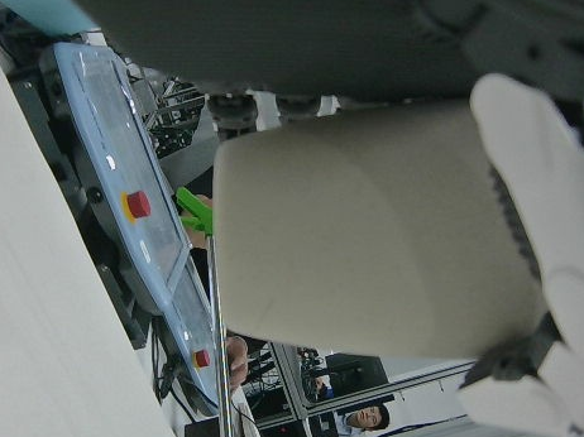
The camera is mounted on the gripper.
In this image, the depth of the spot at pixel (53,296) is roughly 432mm.
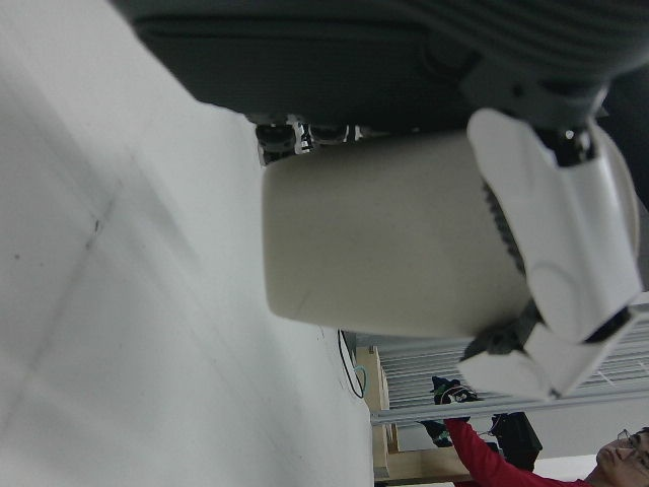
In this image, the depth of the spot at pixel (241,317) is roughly 447mm.
